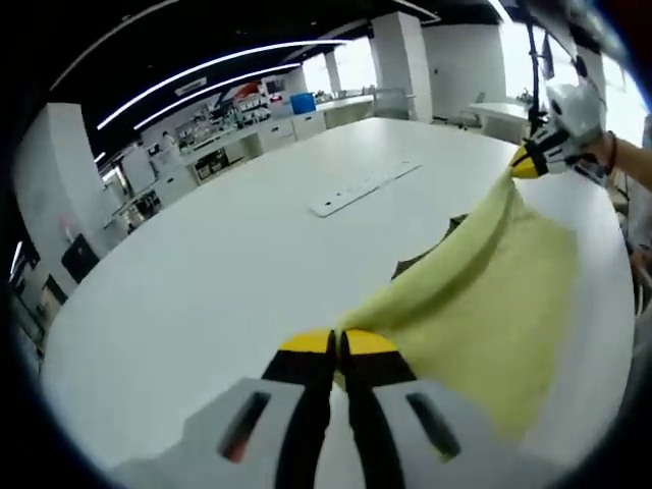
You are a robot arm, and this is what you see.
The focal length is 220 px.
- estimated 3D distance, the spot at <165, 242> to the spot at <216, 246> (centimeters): 22.5
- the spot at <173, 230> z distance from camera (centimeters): 46.5
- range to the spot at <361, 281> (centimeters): 23.8
